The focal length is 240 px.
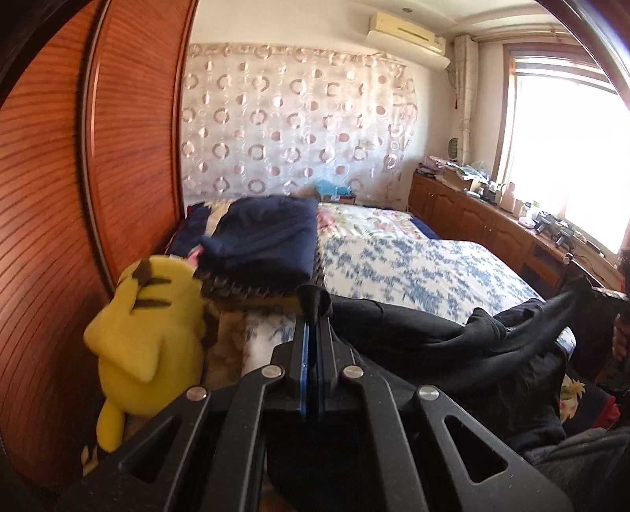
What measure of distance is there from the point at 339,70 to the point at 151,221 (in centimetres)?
194.2

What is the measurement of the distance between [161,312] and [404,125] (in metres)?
2.427

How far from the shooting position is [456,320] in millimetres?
343

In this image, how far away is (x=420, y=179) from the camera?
7.152ft

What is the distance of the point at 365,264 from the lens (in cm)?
47.8

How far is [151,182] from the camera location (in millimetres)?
802

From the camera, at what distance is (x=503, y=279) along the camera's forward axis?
1.565ft

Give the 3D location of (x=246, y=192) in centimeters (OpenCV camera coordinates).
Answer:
(-61.0, -63.9, 210.2)

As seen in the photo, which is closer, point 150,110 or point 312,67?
point 150,110

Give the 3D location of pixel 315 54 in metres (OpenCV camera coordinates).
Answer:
(0.017, -1.793, 1.524)

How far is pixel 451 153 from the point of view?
6.904 ft

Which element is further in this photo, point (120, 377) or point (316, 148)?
point (316, 148)

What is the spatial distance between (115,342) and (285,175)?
2029mm

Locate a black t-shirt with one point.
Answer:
(453, 339)

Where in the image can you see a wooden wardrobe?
(79, 197)

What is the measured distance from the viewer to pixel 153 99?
0.643 meters

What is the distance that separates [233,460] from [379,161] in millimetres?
2409

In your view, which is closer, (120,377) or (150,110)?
(120,377)

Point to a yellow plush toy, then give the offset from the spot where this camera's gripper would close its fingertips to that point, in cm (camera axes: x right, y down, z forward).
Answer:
[150,335], offset (-27.9, 9.1, 20.1)

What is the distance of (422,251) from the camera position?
1.837ft
